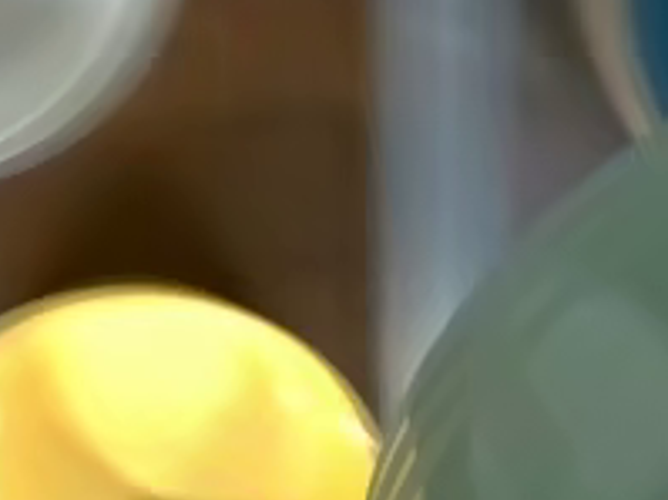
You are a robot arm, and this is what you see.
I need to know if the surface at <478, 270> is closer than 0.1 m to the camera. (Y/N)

N.

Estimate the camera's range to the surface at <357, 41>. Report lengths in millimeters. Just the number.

289

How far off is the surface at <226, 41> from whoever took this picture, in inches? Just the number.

11.2

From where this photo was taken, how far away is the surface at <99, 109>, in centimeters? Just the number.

28.3

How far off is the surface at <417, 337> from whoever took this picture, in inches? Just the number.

12.4

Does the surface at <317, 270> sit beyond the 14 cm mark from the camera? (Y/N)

Y.

